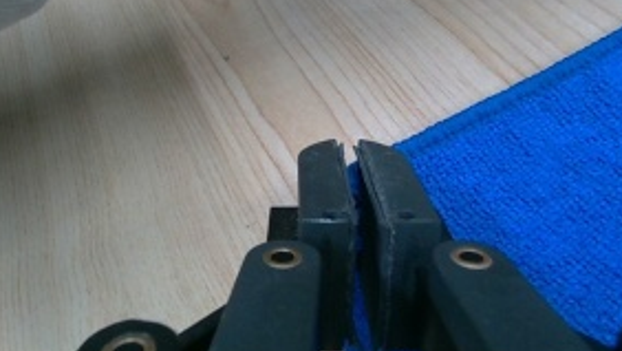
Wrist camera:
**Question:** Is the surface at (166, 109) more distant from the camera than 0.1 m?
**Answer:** yes

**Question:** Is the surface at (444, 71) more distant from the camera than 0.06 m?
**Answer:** yes

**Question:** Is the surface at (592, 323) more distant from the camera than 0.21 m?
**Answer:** no

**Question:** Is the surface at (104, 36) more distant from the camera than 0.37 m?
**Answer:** no

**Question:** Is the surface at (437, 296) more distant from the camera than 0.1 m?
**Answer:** no

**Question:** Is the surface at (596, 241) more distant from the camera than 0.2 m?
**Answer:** no

